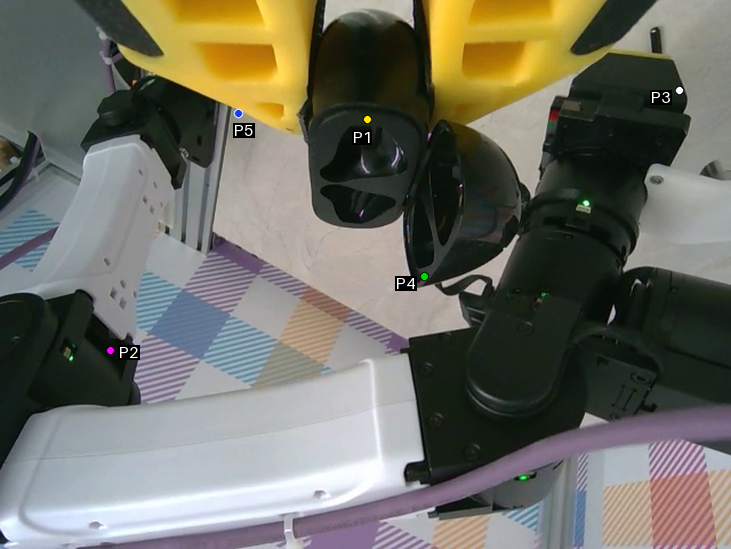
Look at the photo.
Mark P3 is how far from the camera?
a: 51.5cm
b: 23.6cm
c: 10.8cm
b
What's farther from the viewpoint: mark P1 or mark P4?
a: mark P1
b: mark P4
b
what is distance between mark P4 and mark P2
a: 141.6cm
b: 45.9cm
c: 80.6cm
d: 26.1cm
d
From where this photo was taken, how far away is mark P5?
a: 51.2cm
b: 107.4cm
a
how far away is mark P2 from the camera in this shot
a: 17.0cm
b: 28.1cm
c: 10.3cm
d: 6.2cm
b
